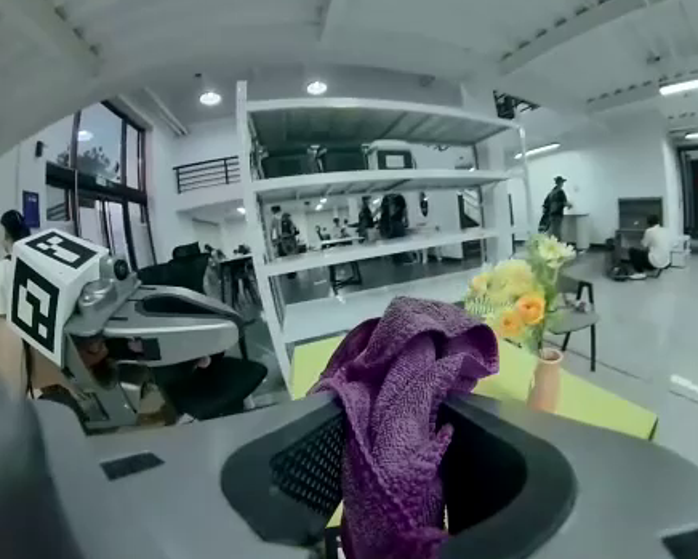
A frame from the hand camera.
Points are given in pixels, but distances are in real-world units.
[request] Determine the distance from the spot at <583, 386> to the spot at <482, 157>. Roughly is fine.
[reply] 225 centimeters or so.
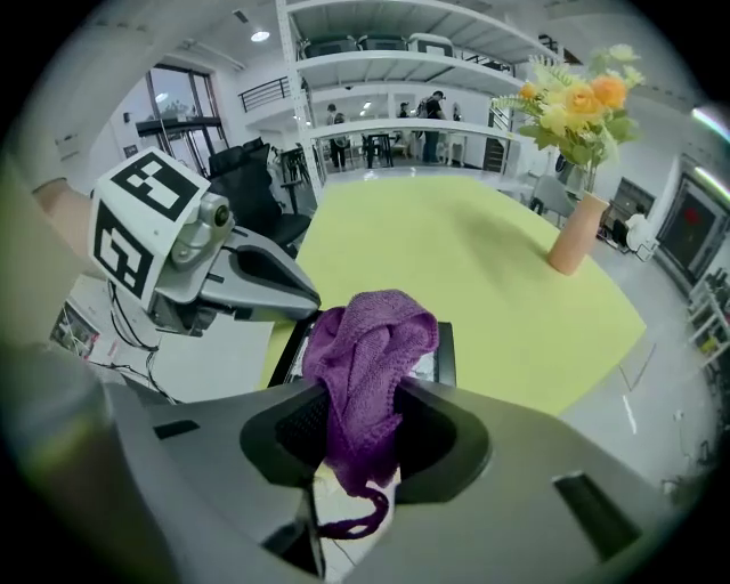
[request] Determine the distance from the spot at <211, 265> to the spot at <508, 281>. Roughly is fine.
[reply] 32 centimeters or so.
